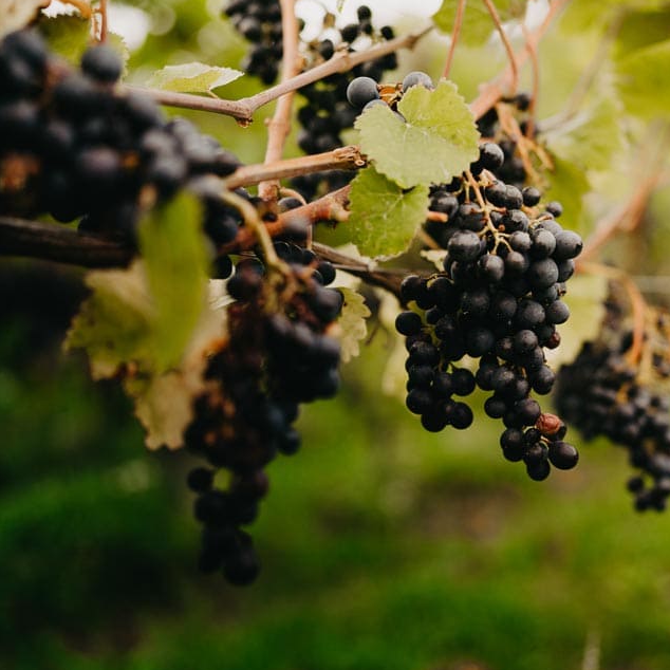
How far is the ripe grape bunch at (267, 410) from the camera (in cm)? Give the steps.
Endpoints: (299, 245), (206, 574)
Physical span ≈ 14.0 cm
Apparent span = √((299 − 206)² + (574 − 245)²) = 342 px
Focal length ≈ 1290 px
Distance = focal length × physical span ÷ apparent span = 1290 × 14.0 ÷ 342 = 52.8 cm
